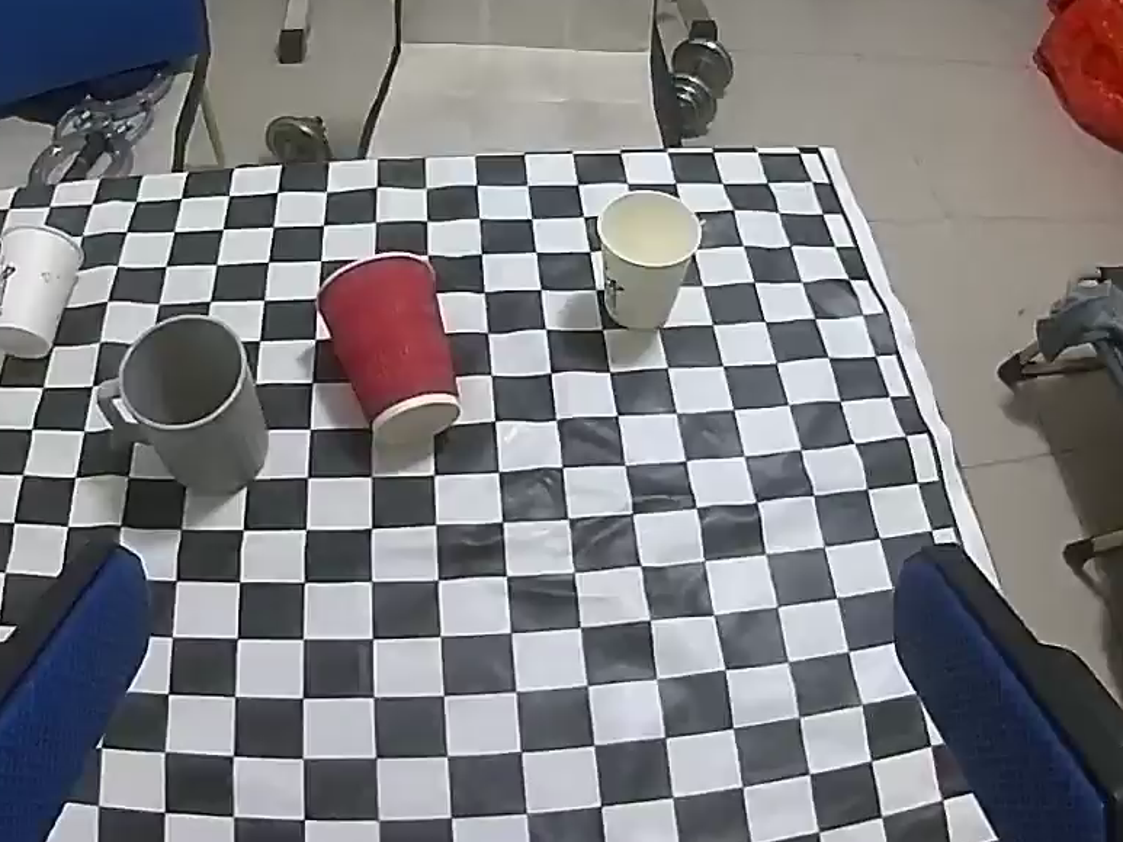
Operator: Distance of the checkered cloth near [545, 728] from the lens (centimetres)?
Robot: 50.3 centimetres
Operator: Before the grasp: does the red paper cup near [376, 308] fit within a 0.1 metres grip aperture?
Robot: yes
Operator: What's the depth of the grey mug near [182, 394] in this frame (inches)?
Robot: 22.8 inches
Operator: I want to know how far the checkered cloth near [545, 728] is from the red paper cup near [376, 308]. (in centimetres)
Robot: 29.5 centimetres
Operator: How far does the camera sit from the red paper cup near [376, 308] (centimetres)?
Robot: 60.1 centimetres
